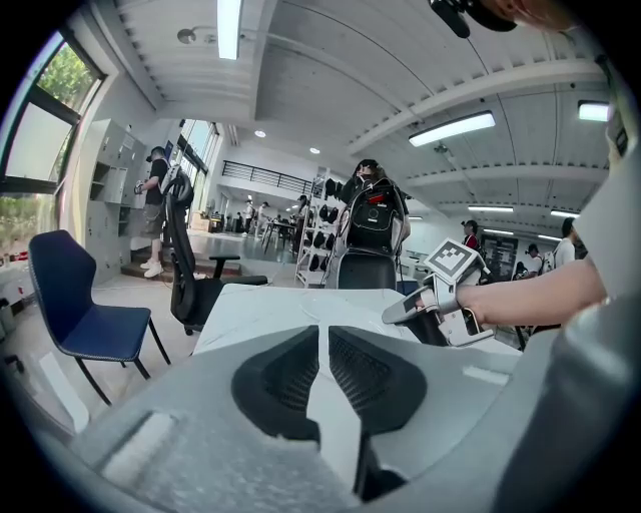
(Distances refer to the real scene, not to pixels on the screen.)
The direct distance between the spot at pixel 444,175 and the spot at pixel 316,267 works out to 11.3 ft.
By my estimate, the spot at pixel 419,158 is 8.3 ft from the camera.
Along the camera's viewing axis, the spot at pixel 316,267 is 7.7 ft out.
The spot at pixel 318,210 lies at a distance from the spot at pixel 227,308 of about 6.8 ft.
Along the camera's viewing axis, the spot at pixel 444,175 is 8.7 ft out.
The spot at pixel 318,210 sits 7.3 ft from the camera.
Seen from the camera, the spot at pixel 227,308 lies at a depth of 1.0 ft.
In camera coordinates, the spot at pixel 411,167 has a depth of 9.8 ft.
